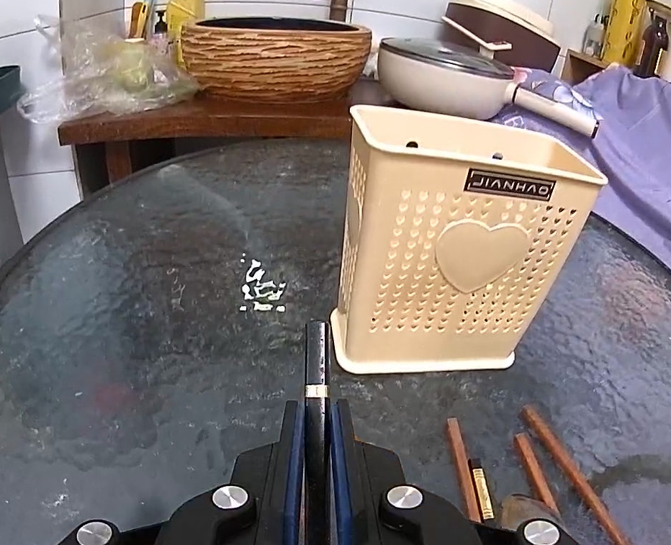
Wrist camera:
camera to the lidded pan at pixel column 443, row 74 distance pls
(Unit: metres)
0.722 metres

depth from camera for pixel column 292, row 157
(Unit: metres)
0.568 metres

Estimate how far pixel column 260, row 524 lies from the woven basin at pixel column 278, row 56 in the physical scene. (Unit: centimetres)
73.8 centimetres

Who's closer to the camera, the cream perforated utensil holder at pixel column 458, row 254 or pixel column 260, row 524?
Pixel column 260, row 524

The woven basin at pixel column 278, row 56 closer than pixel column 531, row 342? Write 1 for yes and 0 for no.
0

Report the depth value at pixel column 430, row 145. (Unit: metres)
0.261 metres

